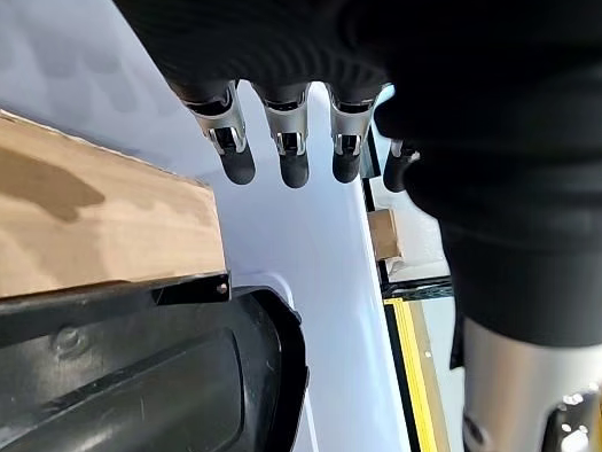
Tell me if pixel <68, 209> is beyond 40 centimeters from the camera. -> Nope
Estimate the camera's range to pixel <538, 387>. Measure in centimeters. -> 5.9 centimeters
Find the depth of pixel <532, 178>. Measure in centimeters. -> 4.9 centimeters
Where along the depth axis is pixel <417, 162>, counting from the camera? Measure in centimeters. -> 6.6 centimeters
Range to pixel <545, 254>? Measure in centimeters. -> 5.1 centimeters
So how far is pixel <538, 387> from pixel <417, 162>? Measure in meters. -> 0.045 meters
